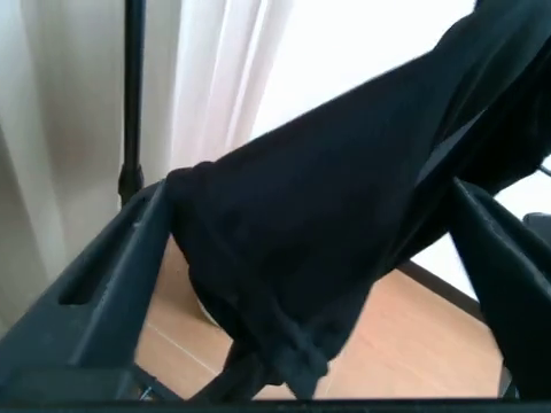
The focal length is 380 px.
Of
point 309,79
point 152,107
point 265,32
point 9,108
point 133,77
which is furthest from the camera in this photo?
point 309,79

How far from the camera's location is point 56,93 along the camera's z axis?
63.3 centimetres

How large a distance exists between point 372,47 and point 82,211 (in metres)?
1.050

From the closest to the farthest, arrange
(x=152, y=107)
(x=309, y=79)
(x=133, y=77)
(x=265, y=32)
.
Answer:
1. (x=133, y=77)
2. (x=152, y=107)
3. (x=265, y=32)
4. (x=309, y=79)

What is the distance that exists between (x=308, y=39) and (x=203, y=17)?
1.961 ft

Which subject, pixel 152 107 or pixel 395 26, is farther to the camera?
pixel 395 26

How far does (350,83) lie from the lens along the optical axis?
4.489 feet

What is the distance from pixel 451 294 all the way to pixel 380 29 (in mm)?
1081

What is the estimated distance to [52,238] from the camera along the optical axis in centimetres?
82.2

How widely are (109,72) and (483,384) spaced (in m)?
1.535

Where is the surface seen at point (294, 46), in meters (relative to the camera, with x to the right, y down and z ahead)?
(0.070, -0.584, 1.339)

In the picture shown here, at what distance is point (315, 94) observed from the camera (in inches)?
57.03

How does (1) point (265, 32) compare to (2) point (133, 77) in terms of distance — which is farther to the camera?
(1) point (265, 32)

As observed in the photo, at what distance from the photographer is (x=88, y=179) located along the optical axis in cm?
81.3

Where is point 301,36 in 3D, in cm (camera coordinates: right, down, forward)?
(9.3, -60.8, 130.8)

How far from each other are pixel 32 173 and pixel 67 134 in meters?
0.094

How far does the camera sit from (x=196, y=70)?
0.913 m

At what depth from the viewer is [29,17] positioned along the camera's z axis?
533 millimetres

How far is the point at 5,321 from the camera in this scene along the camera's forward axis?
874 millimetres

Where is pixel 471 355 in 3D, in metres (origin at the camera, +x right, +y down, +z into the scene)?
(0.754, 0.572, 1.392)

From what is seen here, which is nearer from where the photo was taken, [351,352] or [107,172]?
[107,172]

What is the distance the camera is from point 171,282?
131.1 centimetres

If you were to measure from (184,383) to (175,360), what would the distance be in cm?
7.5
